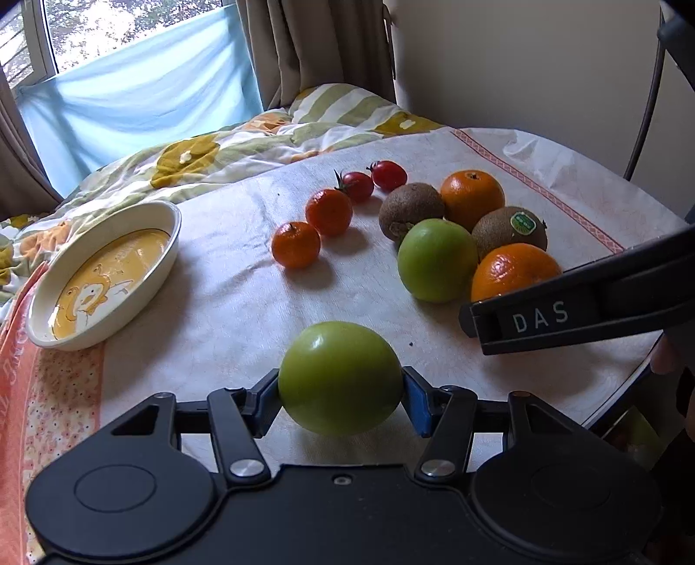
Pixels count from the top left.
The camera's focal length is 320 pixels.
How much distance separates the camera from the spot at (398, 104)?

132.6 centimeters

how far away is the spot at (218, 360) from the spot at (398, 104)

153.5 centimeters

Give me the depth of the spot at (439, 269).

18.9 centimeters

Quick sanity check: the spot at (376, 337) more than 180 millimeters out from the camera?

no

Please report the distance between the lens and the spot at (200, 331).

21.6 centimeters

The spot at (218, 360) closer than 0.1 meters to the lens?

no

